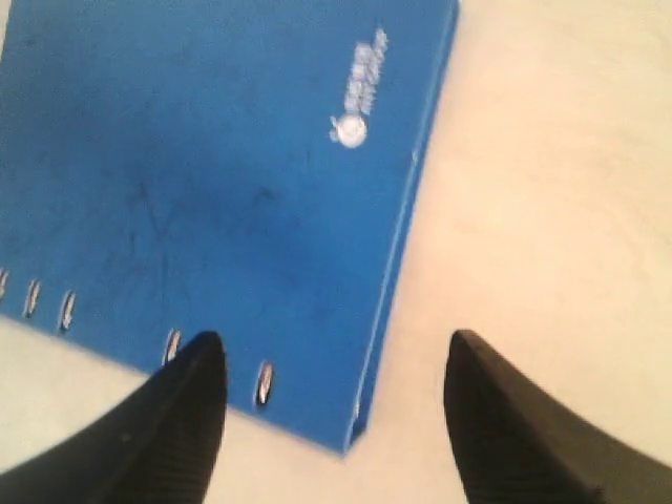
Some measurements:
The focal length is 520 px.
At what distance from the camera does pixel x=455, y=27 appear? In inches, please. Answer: 6.3 in
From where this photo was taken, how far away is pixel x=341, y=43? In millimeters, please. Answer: 163 mm
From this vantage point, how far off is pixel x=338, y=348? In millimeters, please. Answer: 162 mm
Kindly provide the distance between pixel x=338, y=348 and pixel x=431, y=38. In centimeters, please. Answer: 9.8 cm
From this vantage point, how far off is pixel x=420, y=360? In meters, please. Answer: 0.171 m
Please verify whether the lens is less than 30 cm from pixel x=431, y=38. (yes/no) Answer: yes
